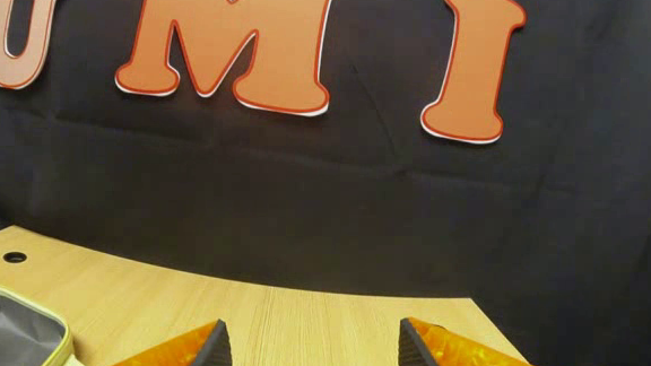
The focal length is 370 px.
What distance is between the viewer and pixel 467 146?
557 mm

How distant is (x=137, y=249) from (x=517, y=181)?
2.325 feet

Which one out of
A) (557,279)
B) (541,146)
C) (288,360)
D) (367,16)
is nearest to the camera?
(288,360)

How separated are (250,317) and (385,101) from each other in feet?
1.423

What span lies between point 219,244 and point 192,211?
0.267ft

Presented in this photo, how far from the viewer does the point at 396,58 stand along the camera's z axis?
0.511 m

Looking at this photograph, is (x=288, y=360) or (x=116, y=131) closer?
(x=288, y=360)

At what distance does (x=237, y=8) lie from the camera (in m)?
0.469

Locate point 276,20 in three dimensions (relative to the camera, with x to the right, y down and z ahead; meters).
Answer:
(-0.070, -0.268, 0.477)

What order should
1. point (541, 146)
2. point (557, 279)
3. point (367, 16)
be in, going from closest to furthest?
point (367, 16) < point (541, 146) < point (557, 279)

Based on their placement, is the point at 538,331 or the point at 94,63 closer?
the point at 94,63

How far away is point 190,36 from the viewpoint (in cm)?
47.3

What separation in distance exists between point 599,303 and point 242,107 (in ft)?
3.178

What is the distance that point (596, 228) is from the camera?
61.9 cm

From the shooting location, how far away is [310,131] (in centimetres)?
53.0

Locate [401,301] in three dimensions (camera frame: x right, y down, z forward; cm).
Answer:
(14.5, 25.3, 64.1)

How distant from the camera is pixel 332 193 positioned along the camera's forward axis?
1.863 ft

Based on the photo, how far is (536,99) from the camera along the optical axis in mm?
546

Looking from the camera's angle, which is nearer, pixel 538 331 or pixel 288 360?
pixel 288 360

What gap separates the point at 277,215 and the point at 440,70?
0.368m

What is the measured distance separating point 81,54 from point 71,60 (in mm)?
24

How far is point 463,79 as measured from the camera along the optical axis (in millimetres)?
527

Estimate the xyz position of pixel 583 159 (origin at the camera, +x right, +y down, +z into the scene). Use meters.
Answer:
(0.509, -0.043, 0.580)
